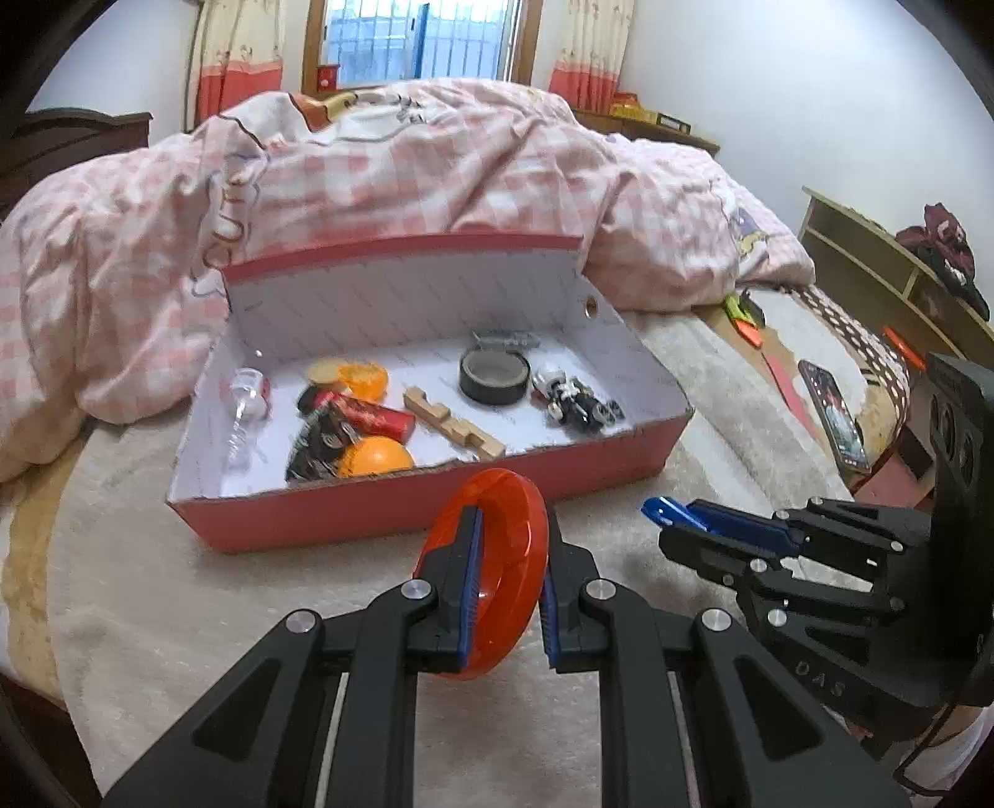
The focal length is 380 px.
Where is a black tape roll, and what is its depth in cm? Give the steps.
Pixel: (493, 373)
Opposite edges: (459, 375), (529, 378)
Size in the image = sqrt((529 - 459)**2 + (378 - 375)**2) = 70 px
True size ~ 4.7 cm
Distance from the camera = focal length * true size / size in the image = 380 * 4.7 / 70 = 25.5 cm
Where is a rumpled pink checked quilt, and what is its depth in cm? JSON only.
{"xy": [434, 168], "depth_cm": 25.9}
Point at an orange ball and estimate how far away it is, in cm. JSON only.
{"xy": [375, 457], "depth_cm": 16.9}
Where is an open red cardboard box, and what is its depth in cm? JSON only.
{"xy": [322, 516], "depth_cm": 15.5}
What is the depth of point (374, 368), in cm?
24.5
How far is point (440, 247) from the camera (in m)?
0.25
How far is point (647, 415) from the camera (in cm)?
24.0
